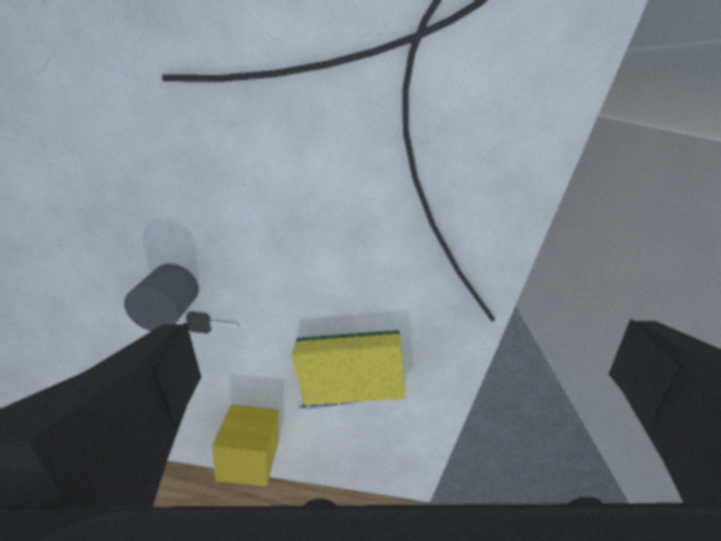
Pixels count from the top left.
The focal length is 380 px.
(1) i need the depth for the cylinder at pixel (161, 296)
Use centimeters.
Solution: The depth is 34.3 centimeters.
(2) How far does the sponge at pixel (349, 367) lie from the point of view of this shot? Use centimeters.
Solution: Roughly 39.4 centimeters from the viewpoint.
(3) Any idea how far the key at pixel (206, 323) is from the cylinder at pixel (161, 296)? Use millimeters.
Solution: Around 75 millimeters, point to point.
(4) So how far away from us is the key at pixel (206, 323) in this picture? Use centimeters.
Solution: Estimated at 40.9 centimeters.
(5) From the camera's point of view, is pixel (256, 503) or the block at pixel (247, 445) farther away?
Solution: It would be pixel (256, 503).
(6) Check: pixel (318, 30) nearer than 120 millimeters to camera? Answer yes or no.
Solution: No
